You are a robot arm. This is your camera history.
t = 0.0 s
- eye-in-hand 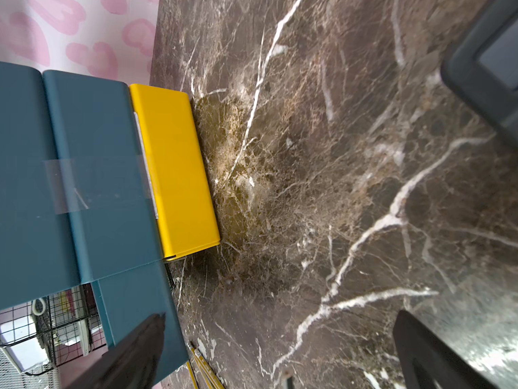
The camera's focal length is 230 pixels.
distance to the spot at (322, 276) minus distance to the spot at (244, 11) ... -3.5 cm
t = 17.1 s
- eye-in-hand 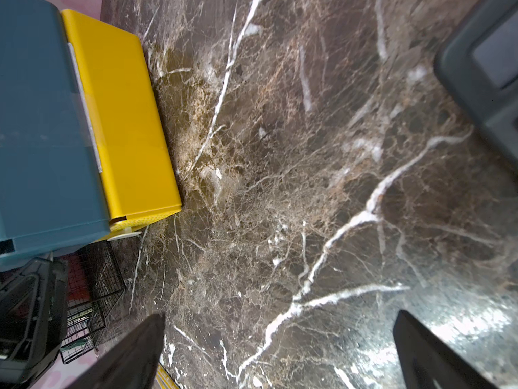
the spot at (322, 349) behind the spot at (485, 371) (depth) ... 6.7 cm
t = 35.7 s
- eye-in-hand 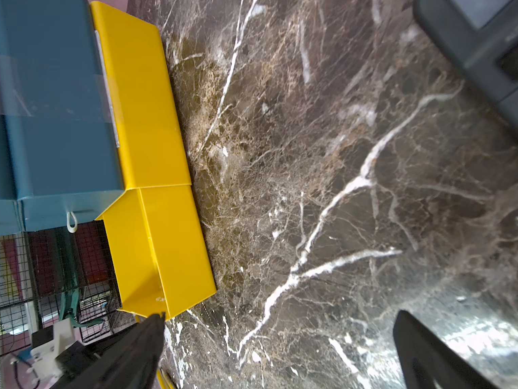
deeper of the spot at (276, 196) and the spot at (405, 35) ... The spot at (276, 196)
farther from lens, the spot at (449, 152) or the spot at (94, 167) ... The spot at (94, 167)
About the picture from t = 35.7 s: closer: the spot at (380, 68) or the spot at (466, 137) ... The spot at (466, 137)
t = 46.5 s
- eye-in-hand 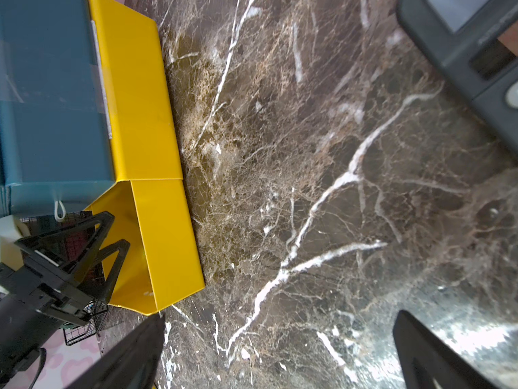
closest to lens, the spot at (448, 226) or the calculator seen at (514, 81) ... The calculator seen at (514, 81)
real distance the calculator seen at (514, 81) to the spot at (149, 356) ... 17.3 cm
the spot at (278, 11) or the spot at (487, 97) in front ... The spot at (487, 97)
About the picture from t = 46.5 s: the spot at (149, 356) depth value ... 8.8 cm
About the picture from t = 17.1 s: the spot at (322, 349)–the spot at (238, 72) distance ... 23.0 cm
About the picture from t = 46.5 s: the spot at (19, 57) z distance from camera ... 22.1 cm
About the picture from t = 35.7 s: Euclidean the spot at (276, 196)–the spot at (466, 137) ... 13.2 cm
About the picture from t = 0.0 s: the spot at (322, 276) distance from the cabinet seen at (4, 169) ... 28.2 cm
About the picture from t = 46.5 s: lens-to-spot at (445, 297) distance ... 12.1 cm
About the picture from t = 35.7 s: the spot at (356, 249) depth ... 15.5 cm
